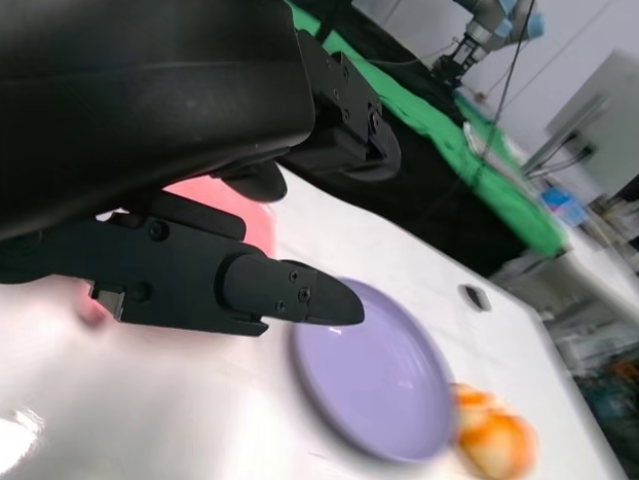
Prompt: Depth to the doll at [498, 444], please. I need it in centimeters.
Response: Approx. 42.4 cm

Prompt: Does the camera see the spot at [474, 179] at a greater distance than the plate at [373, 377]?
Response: Yep

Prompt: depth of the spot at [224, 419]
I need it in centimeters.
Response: Approx. 30.1 cm

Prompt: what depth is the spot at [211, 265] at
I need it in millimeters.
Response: Approx. 99 mm

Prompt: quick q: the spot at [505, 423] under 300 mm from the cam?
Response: Nope

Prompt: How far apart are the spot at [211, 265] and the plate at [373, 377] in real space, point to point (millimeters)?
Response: Approx. 366 mm

